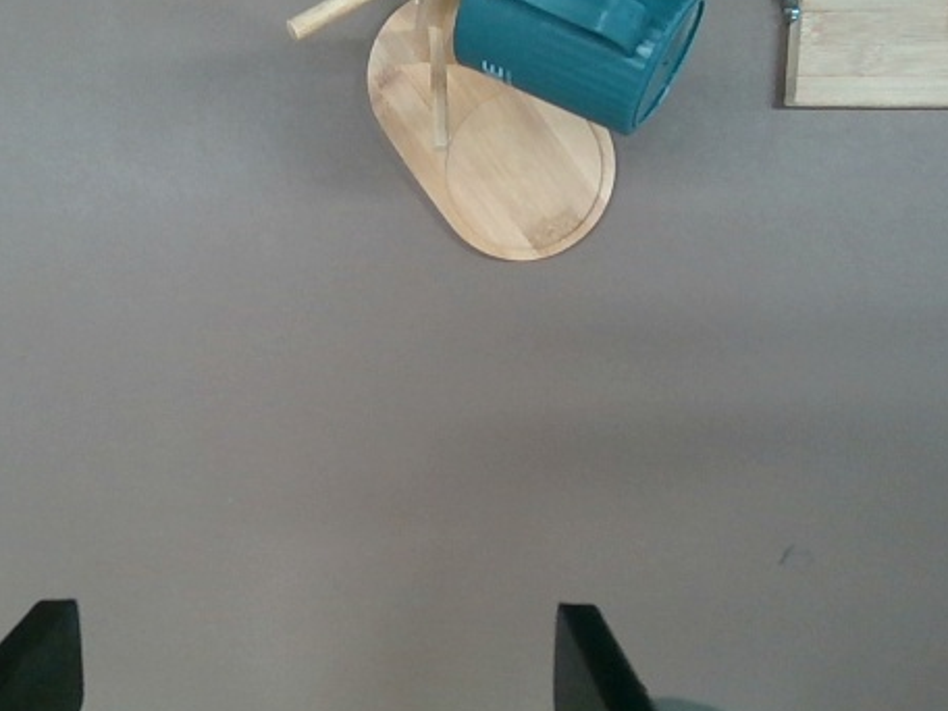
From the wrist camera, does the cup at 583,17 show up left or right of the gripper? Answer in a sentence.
With the gripper as reference, the cup at 583,17 sits to the right.

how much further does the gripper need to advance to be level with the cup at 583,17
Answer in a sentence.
The forward distance from the fingertips along the tool axis to the cup at 583,17 is 20.3 cm.

